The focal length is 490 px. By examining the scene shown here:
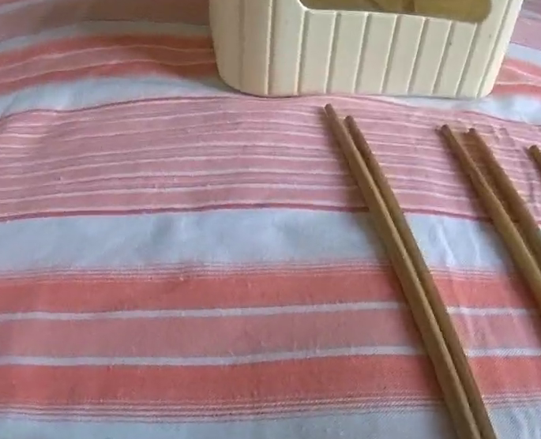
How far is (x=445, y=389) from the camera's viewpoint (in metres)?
0.131

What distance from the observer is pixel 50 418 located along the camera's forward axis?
0.396 ft

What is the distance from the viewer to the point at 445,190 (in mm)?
197

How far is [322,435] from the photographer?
12.1cm

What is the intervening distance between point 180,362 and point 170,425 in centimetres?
2.0

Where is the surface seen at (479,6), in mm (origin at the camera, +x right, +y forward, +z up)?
(100, 214, 112)

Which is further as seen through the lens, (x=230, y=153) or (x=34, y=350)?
(x=230, y=153)

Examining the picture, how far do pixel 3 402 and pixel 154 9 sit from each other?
286 mm

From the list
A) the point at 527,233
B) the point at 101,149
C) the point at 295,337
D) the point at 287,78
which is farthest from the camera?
the point at 287,78

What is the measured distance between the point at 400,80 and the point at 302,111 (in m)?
0.057

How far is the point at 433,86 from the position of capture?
24.6 centimetres

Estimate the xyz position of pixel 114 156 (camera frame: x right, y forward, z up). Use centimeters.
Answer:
(-6.7, 20.2, 2.9)

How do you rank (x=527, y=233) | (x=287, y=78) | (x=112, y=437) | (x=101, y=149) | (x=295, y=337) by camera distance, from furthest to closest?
(x=287, y=78) > (x=101, y=149) > (x=527, y=233) > (x=295, y=337) > (x=112, y=437)

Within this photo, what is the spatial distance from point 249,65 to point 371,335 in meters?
0.146

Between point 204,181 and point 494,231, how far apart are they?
0.117 m

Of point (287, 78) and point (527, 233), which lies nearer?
point (527, 233)

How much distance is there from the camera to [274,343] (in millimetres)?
141

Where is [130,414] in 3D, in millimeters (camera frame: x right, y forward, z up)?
(-40, 123, -52)

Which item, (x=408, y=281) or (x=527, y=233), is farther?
(x=527, y=233)

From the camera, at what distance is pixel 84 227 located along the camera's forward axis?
173mm

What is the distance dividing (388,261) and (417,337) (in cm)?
3.1

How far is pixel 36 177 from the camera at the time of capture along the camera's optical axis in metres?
0.194

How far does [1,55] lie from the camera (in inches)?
11.15
